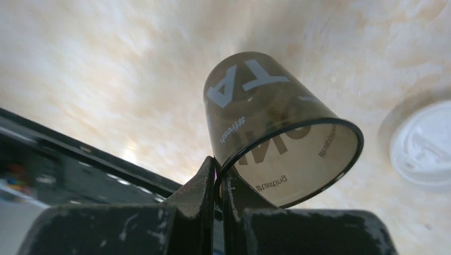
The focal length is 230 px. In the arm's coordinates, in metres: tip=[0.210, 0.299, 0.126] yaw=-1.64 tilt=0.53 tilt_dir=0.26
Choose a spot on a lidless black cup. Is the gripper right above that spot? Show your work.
Lidless black cup: at (290, 147)
Spot straight below the gripper: (240, 111)
Offset right in the image ≈ 0.047 m
Offset up in the image ≈ -0.001 m
Image right, in the arm's axes = (cos(yaw), sin(yaw)) = (cos(-1.64), sin(-1.64)) = (-0.069, -0.998)
Image up, in the arm's axes = (-sin(yaw), cos(yaw)) = (0.998, -0.069)
Move = offset right × image right + offset up × image up = 0.047 × (-0.069, -0.998) + (-0.001) × (0.998, -0.069) = (-0.004, -0.047) m
New position = tip + move = (0.210, 0.299) + (-0.004, -0.047) = (0.206, 0.252) m
Distance to move = √((-0.004)² + (-0.047)²) = 0.047 m
Lined up (within 0.02 m)? 0.047 ≥ 0.02, so no
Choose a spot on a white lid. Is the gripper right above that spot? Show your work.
White lid: at (420, 146)
Spot straight below the gripper: (240, 111)
Offset right in the image ≈ 0.186 m
Offset up in the image ≈ -0.024 m
Image right, in the arm's axes = (cos(yaw), sin(yaw)) = (cos(-1.64), sin(-1.64)) = (-0.069, -0.998)
Image up, in the arm's axes = (-sin(yaw), cos(yaw)) = (0.998, -0.069)
Move = offset right × image right + offset up × image up = 0.186 × (-0.069, -0.998) + (-0.024) × (0.998, -0.069) = (-0.037, -0.184) m
New position = tip + move = (0.210, 0.299) + (-0.037, -0.184) = (0.173, 0.115) m
Distance to move = √((-0.037)² + (-0.184)²) = 0.188 m
Lined up (within 0.02 m)? 0.188 ≥ 0.02, so no
